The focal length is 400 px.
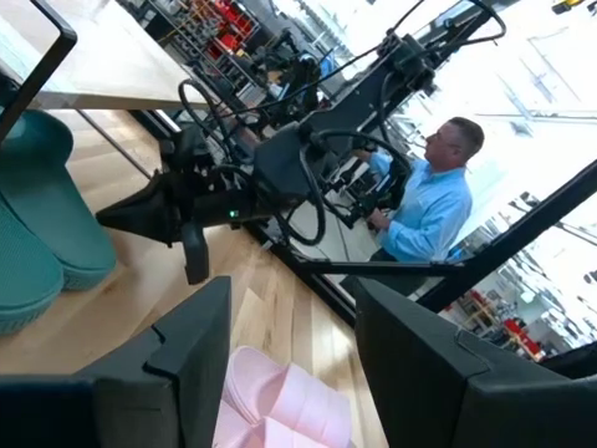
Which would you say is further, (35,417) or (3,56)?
(3,56)

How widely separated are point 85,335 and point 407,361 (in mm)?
255

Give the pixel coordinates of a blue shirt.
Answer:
[428,205]

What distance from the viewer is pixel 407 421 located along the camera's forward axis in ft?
0.253

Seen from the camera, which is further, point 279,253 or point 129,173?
point 279,253

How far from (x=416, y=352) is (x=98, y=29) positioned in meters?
0.369

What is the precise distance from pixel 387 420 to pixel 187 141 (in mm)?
367

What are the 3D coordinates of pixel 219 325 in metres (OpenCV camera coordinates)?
(-0.016, 0.021, 0.082)

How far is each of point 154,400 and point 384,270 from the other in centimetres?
71.5

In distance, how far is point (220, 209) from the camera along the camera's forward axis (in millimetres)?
409

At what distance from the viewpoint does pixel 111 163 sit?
472 mm

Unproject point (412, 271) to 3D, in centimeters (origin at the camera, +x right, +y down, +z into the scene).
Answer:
(20.1, 8.5, 73.8)

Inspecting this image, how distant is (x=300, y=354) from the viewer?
1.687 ft

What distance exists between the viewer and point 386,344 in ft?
0.279

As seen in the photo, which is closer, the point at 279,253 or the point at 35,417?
the point at 35,417

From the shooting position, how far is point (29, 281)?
22.9 centimetres

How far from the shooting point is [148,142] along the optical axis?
62.7 centimetres

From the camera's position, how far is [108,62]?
0.900 feet
